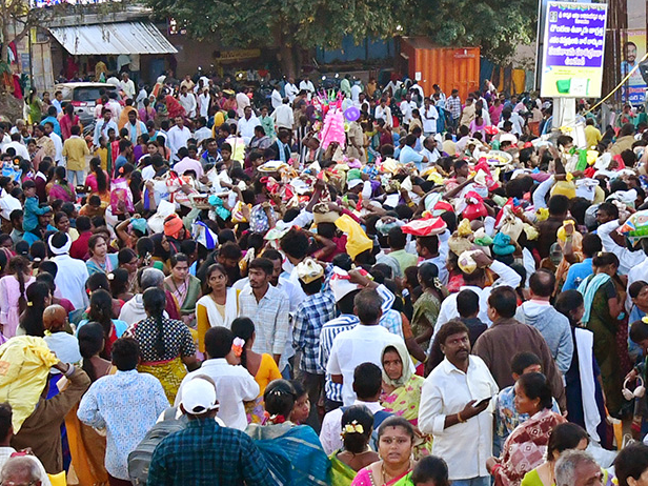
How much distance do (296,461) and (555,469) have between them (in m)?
1.37

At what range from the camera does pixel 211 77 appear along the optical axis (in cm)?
3356

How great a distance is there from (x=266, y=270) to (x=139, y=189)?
20.6 feet

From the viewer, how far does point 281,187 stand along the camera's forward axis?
1374cm

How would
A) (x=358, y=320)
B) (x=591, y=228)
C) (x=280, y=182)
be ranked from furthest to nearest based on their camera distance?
(x=280, y=182) → (x=591, y=228) → (x=358, y=320)

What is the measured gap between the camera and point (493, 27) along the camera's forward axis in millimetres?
32425

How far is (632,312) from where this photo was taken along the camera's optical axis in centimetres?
826

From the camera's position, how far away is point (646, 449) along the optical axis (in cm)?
500

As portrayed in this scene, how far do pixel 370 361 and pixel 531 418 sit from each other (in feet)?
4.68

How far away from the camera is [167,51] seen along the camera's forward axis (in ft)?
113

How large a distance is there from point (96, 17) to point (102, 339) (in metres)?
28.0

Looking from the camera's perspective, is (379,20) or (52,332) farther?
(379,20)

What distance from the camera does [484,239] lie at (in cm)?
1008

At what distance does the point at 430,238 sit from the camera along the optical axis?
369 inches

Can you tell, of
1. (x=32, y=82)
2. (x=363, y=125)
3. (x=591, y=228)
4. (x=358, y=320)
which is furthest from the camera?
(x=32, y=82)

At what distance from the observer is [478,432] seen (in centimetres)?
641

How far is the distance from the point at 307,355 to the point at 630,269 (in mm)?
2420

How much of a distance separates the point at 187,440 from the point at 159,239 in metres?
5.00

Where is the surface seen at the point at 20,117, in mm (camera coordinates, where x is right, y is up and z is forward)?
(-5924, 2455, 27500)

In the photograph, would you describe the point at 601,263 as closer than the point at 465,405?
No

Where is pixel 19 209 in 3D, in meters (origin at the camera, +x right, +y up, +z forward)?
(-2.65, 0.29, 12.27)

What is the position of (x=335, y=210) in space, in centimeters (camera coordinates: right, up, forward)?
(9, 26, 1119)

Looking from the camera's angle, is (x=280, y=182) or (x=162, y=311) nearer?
(x=162, y=311)
